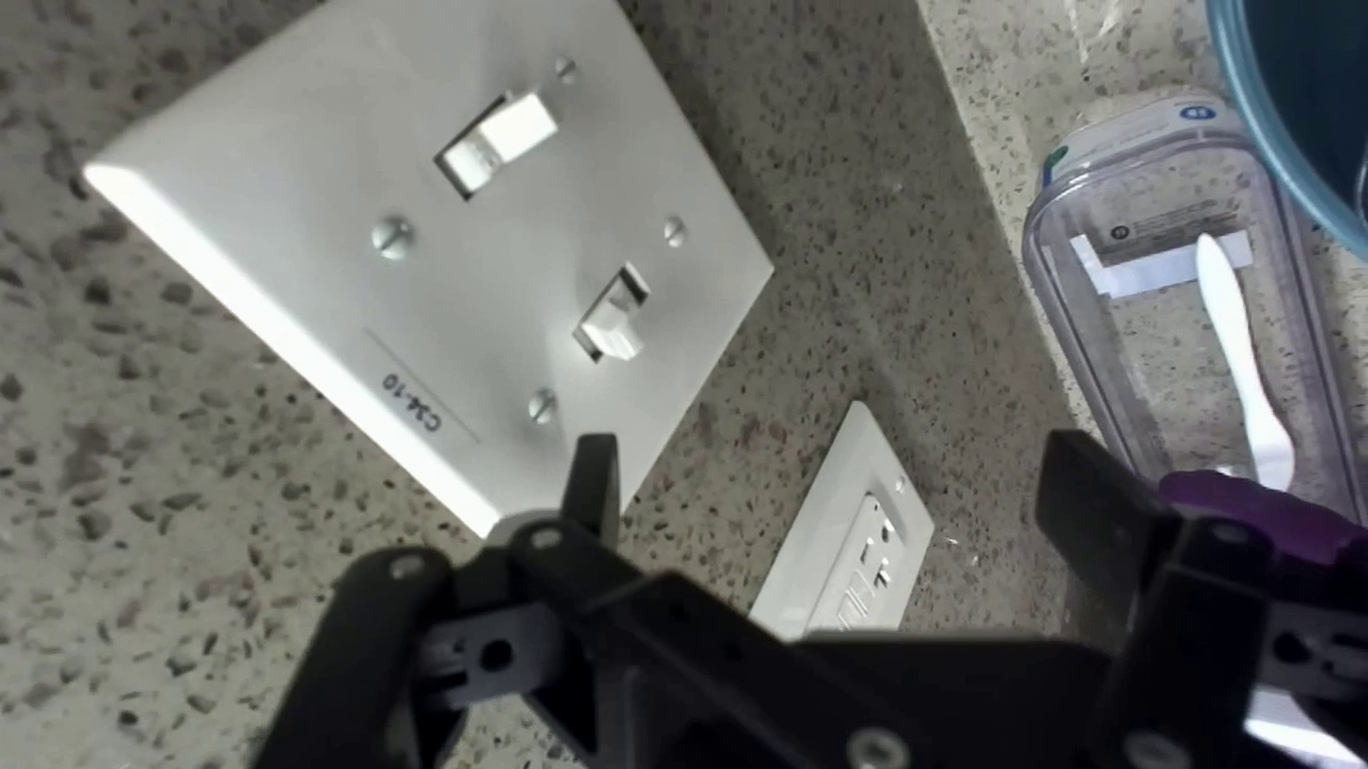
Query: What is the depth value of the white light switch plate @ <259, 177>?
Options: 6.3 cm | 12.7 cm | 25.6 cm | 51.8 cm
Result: 12.7 cm
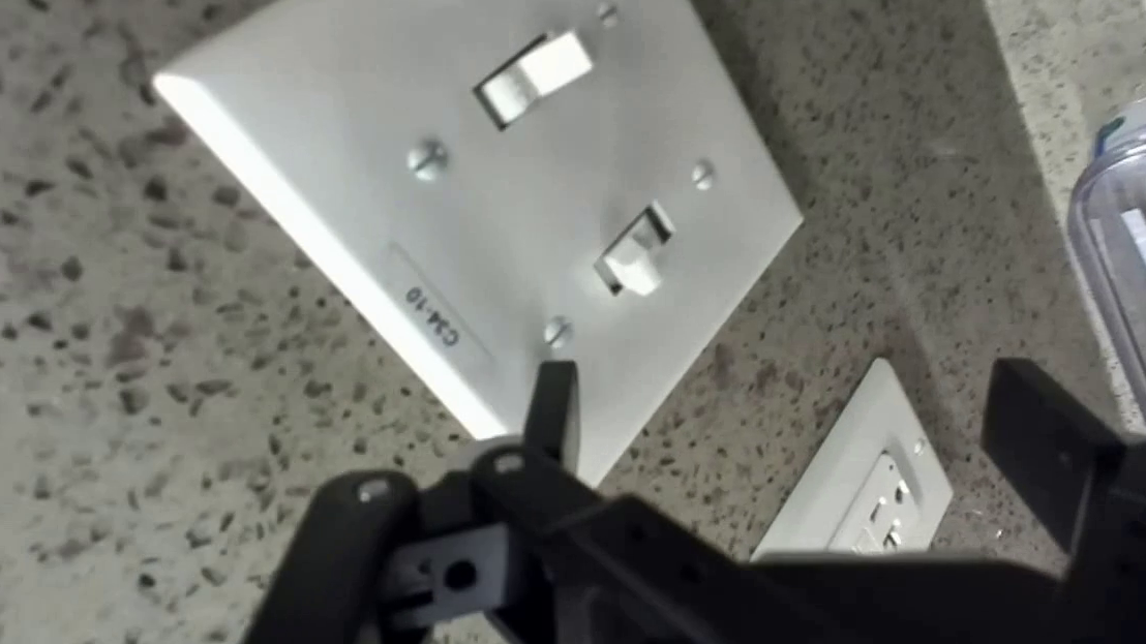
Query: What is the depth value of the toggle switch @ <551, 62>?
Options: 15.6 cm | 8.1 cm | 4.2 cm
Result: 15.6 cm
